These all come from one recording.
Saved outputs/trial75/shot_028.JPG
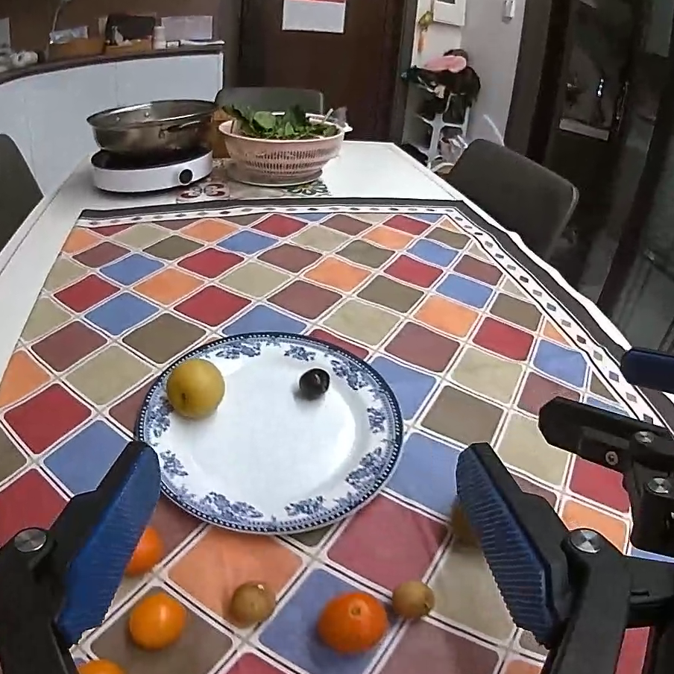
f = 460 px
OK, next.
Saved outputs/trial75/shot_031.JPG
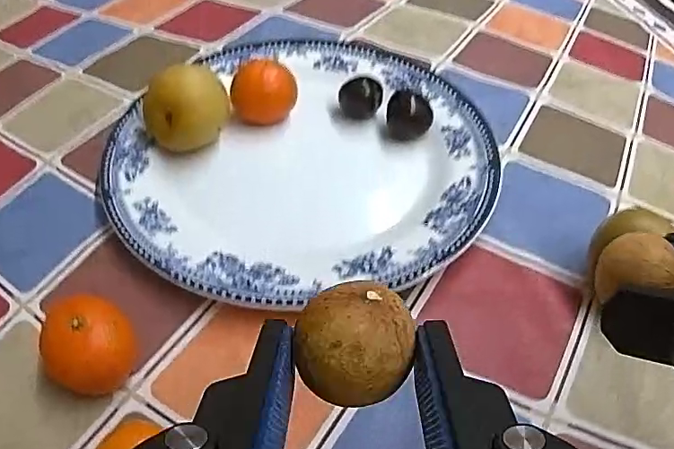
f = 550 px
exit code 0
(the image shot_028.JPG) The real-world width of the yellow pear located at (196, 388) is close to 4.9 centimeters.
